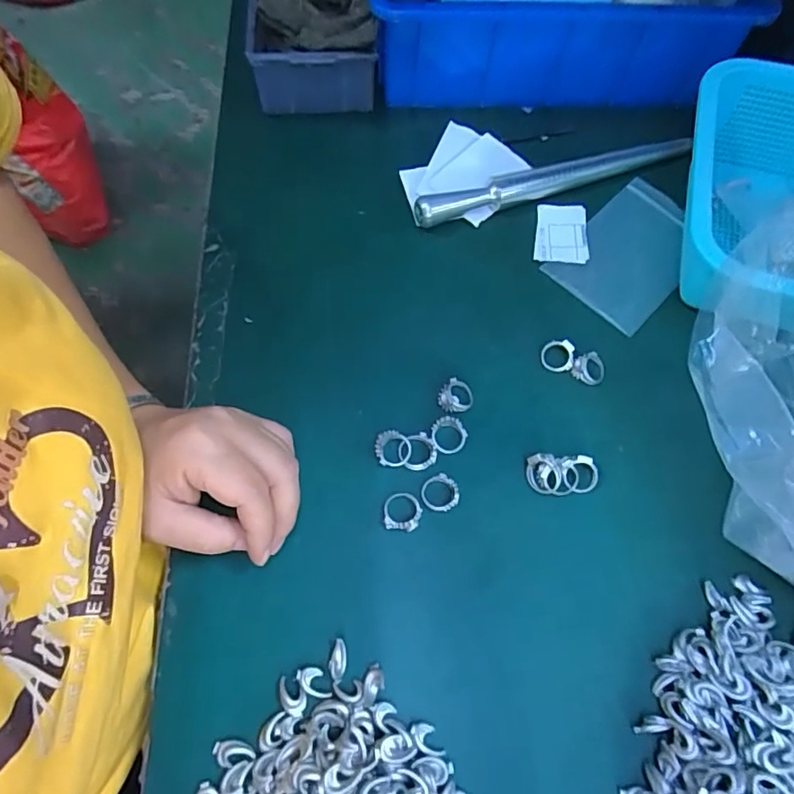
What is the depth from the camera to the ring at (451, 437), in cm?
33.2
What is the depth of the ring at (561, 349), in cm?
35.7
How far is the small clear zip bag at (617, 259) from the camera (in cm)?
39.3
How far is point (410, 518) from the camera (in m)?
0.310
